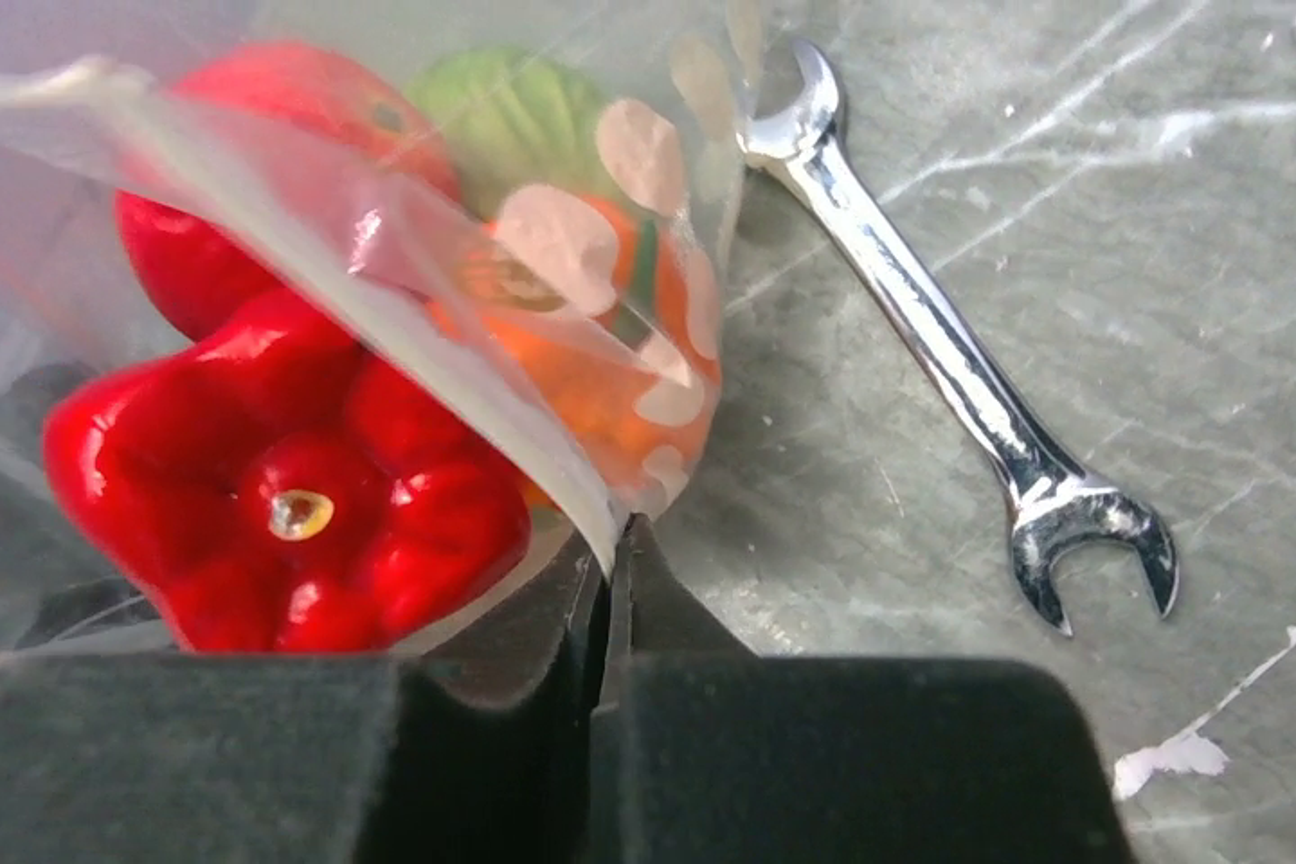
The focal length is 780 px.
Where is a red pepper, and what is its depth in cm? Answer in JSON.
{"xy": [292, 495], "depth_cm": 13.3}
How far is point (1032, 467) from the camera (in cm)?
23.3
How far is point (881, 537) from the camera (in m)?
0.253
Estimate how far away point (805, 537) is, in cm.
26.4
